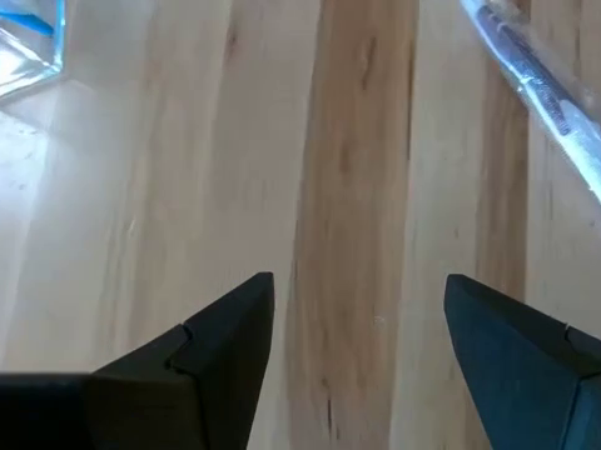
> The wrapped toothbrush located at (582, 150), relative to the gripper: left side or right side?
right
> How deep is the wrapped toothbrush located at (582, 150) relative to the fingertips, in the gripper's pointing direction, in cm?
4.4 cm
